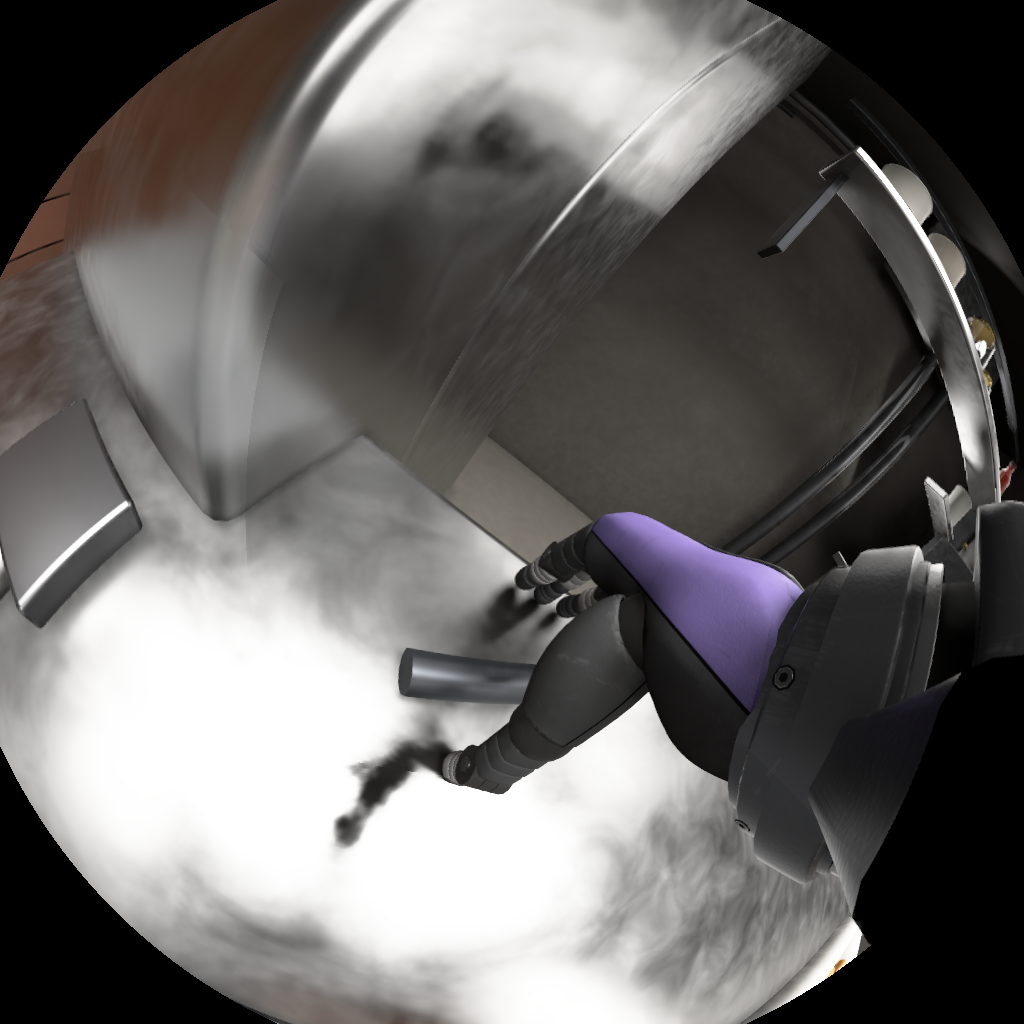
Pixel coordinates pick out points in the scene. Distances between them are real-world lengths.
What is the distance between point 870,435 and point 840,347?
48.1 cm

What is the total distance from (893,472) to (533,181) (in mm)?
2605

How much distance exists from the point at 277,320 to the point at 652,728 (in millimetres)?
299

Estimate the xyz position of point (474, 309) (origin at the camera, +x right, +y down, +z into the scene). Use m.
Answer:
(-0.027, -0.148, 0.217)

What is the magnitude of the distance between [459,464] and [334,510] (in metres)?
1.036

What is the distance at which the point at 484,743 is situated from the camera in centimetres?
9.8

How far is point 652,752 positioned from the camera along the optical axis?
17.8 cm

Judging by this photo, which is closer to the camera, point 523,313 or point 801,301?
point 523,313

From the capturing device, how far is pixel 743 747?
0.037 metres

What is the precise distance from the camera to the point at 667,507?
185.9cm

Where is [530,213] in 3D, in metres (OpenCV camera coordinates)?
(0.012, -0.186, 0.154)

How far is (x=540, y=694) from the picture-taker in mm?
82

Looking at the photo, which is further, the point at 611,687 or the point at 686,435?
the point at 686,435

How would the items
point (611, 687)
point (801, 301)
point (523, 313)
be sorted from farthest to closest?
1. point (801, 301)
2. point (523, 313)
3. point (611, 687)

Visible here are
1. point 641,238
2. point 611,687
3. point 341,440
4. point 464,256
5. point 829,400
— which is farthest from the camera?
point 829,400

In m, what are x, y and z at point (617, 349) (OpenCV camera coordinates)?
(0.522, -0.804, 1.492)

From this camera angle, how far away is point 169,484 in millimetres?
108

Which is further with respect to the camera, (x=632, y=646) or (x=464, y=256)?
(x=464, y=256)

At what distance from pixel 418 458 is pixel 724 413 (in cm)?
160.9

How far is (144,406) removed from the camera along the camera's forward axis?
3.75 inches

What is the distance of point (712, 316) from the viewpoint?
4.060ft

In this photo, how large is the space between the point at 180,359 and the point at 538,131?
6.93 inches

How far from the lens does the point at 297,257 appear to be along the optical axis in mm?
66
